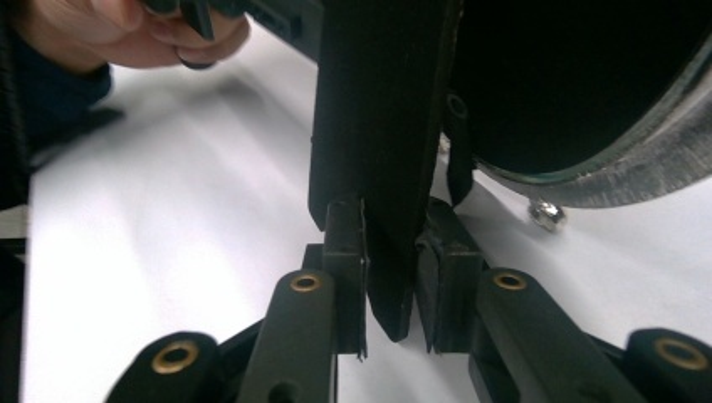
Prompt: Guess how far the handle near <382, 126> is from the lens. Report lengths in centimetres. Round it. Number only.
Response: 9

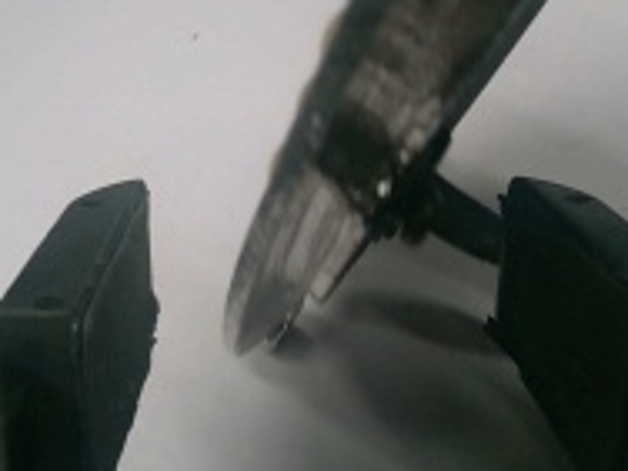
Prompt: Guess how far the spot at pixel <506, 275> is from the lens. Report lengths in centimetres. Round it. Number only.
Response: 10

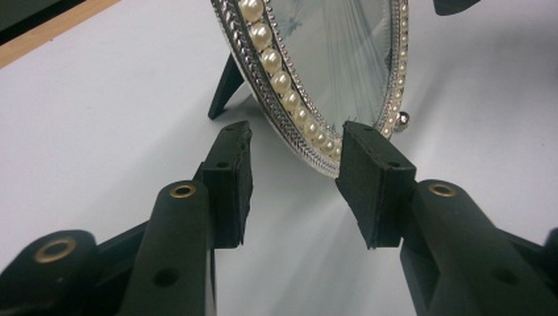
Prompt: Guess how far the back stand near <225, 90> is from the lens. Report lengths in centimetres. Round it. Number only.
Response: 19

